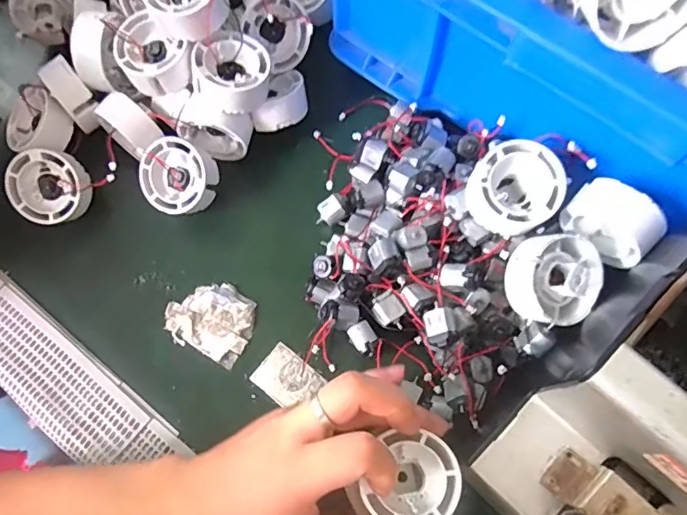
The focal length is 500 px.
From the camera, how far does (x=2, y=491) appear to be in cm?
28.9

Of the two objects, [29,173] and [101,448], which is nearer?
[101,448]

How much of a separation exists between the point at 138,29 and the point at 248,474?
0.322 metres

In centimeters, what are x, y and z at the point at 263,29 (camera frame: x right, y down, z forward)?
(-6.2, -17.1, 40.4)

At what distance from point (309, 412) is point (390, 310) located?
11.1cm

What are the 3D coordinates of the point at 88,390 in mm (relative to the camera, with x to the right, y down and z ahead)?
(-191, 100, 358)

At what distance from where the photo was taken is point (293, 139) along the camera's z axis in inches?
17.12

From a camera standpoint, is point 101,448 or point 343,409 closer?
point 343,409

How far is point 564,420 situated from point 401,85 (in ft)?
0.905

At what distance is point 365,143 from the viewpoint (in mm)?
384

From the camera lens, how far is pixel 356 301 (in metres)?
0.340

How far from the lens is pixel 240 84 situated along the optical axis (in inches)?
14.48

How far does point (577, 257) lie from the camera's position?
328 mm

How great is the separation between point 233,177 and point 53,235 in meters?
0.154

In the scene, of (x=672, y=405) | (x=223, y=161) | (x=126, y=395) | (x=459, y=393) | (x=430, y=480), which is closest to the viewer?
(x=672, y=405)

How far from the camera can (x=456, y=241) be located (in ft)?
1.165

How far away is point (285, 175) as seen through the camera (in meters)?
0.424

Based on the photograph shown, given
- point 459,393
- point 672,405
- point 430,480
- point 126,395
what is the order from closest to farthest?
point 672,405, point 430,480, point 459,393, point 126,395

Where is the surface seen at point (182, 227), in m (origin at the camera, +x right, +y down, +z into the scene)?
(-0.132, -0.023, 0.413)

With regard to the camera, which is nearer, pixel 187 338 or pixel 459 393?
pixel 459 393

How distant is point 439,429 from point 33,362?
0.305m

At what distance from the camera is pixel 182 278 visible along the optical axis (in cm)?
39.4

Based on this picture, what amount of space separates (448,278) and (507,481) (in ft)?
0.421
